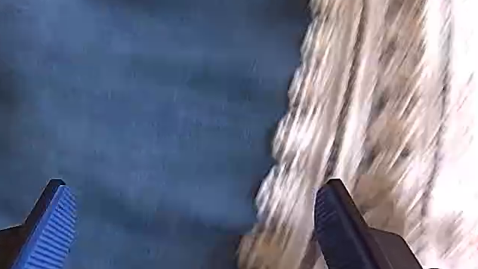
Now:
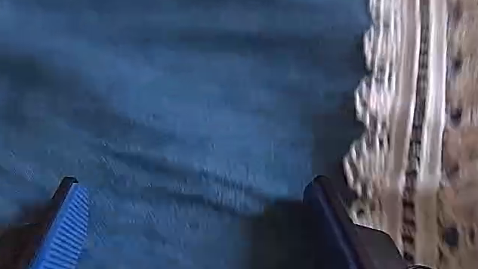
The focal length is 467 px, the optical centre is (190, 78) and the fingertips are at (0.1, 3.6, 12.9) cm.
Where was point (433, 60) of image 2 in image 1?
[357, 99]
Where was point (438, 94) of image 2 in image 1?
[356, 134]
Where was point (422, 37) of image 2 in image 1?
[350, 76]
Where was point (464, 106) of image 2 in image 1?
[380, 148]
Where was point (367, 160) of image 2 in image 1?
[277, 195]
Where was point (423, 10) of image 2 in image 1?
[356, 48]
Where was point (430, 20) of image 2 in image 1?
[361, 59]
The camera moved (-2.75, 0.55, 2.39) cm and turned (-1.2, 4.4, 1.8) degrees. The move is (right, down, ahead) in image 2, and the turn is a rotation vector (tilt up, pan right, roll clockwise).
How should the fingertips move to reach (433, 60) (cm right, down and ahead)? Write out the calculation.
Same point in image 1: (357, 99)
Lens distortion: too large to triangulate
Depth by eye ≈ 12.8 cm
Right of the camera ≈ 7.4 cm
Down from the camera ≈ -0.5 cm
From the fingertips = (right, down, depth) − fingertips = (7.4, -0.5, 12.8) − (0.1, 3.6, 12.9) = (7.3, -4.1, -0.1) cm
Between the fingers? no
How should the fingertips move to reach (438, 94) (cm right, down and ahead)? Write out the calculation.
Same point in image 1: (356, 134)
Lens distortion: too large to triangulate
Depth by eye ≈ 12.1 cm
Right of the camera ≈ 7.2 cm
Down from the camera ≈ 0.5 cm
From the fingertips = (right, down, depth) − fingertips = (7.2, 0.5, 12.1) − (0.1, 3.6, 12.9) = (7.1, -3.1, -0.8) cm
Between the fingers? no
